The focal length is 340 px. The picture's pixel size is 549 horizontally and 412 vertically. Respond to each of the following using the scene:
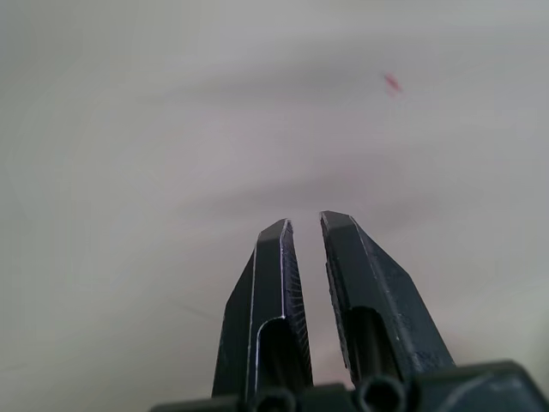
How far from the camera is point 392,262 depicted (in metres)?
0.072

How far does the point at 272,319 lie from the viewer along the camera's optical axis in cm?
6.4

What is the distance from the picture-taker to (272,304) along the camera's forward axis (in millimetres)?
66

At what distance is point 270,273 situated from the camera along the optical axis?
0.073 m

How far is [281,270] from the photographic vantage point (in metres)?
0.073

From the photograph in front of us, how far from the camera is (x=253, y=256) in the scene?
7.9cm

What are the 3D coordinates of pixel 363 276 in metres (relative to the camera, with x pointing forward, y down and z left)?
(0.067, 0.014, -0.019)

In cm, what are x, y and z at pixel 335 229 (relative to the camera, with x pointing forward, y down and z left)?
(8.0, 0.6, -1.6)

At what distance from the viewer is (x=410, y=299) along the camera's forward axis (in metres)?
0.064

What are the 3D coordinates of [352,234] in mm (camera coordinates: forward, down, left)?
(77, 7, -19)

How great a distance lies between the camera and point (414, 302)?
64mm

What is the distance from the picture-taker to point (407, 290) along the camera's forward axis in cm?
6.6
